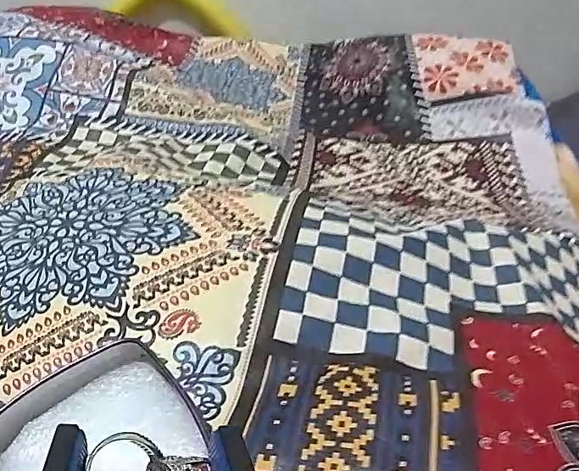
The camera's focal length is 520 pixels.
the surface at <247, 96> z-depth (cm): 58.9
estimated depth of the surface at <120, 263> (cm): 24.4
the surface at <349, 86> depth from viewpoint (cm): 59.5
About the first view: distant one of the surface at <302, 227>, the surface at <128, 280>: surface at <302, 227>
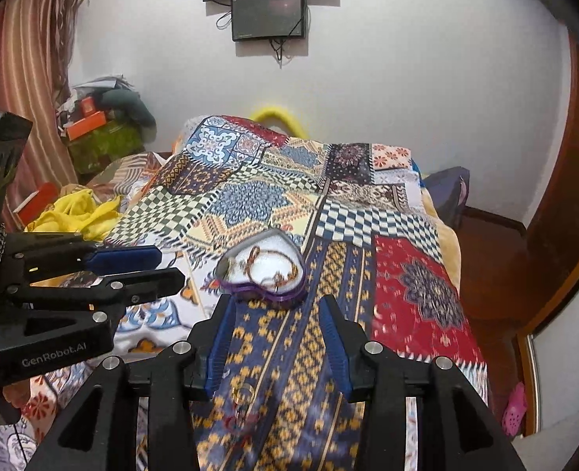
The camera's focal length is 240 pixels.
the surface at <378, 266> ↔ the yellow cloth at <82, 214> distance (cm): 76.8
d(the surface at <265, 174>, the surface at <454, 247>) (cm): 46.9
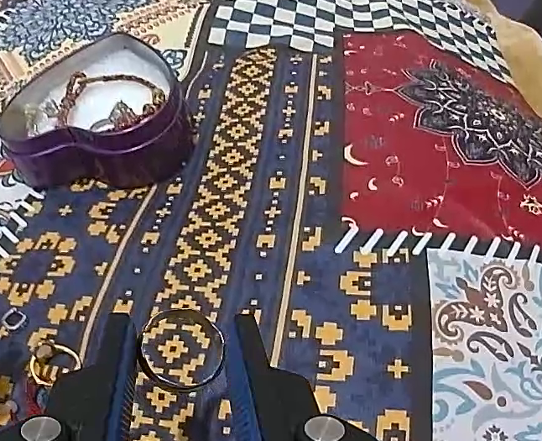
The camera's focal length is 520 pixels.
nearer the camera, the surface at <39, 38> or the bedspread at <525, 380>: bedspread at <525, 380>
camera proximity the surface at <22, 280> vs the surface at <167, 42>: surface at <22, 280>
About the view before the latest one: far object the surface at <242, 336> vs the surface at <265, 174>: surface at <265, 174>
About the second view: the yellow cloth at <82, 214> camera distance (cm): 52.2
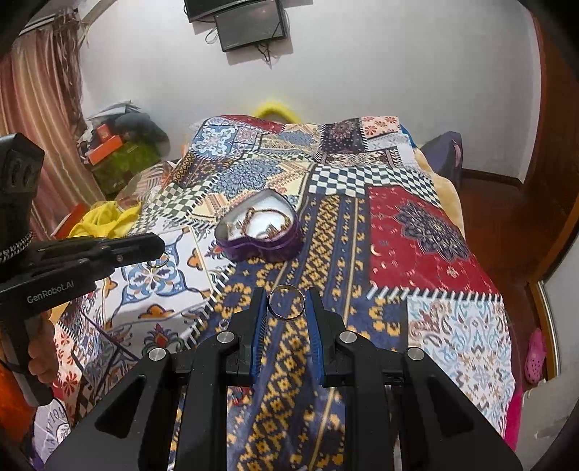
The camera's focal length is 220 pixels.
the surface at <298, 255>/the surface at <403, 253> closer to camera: surface at <403, 253>
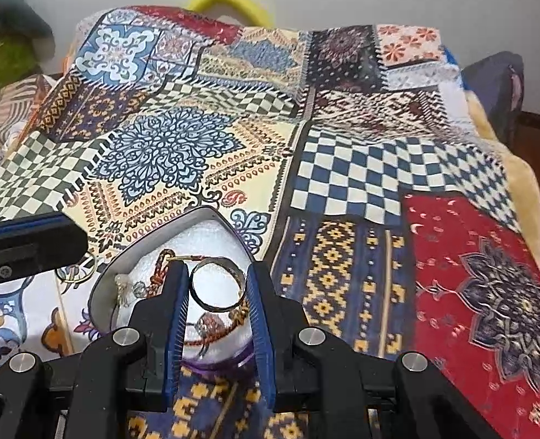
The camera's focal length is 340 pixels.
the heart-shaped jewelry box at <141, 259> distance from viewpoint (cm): 19.7
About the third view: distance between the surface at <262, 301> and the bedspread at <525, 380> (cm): 10.1
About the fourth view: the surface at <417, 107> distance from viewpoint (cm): 102.3
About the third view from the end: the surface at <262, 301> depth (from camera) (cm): 18.7
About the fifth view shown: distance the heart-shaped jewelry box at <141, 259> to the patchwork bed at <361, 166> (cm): 18.4
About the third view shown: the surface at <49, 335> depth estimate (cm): 18.6
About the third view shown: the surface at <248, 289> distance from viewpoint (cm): 19.2
